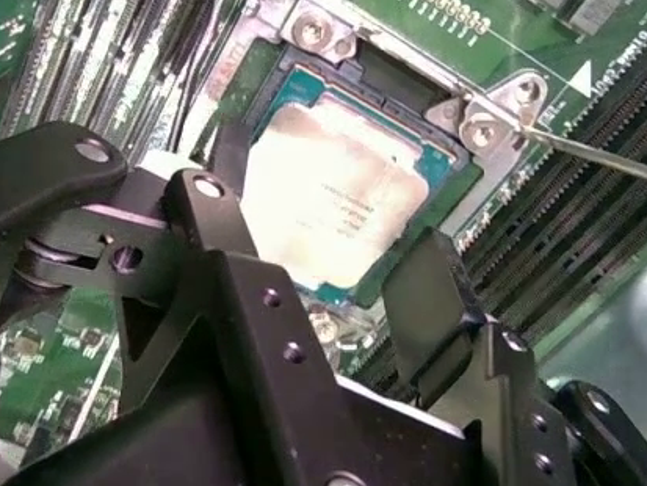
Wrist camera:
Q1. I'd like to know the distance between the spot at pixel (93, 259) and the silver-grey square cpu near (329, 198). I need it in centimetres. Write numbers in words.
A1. seven centimetres

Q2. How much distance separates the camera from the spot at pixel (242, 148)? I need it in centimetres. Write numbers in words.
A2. fourteen centimetres

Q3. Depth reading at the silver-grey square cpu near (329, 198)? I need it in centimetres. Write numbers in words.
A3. fifteen centimetres

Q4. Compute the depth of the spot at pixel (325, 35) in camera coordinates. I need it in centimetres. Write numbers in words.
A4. fourteen centimetres

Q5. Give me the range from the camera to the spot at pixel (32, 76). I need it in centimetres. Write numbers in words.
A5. fourteen centimetres

